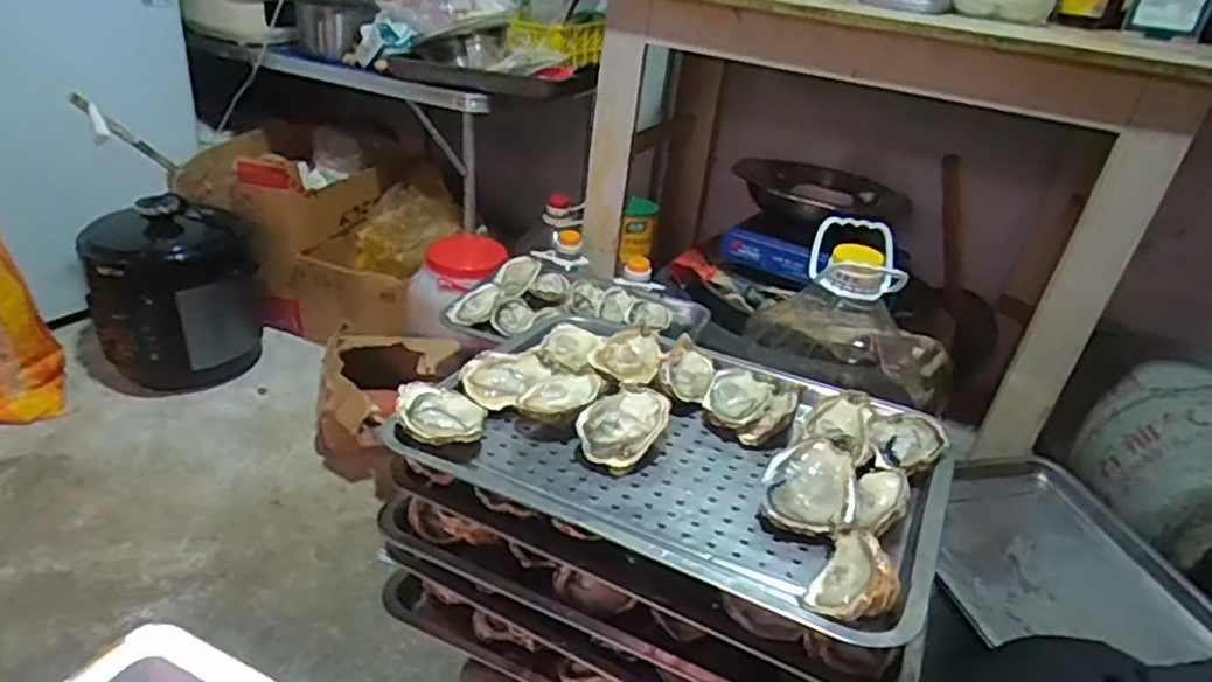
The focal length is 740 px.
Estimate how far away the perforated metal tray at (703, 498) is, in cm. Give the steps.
Edges: (393, 418), (912, 638)
True span ~ 44.0 cm
Span in the image = sqrt((912 - 393)**2 + (638 - 418)**2) = 564 px
Distance from the camera = focal length * true span / span in the image = 740 * 44.0 / 564 = 57.7 cm
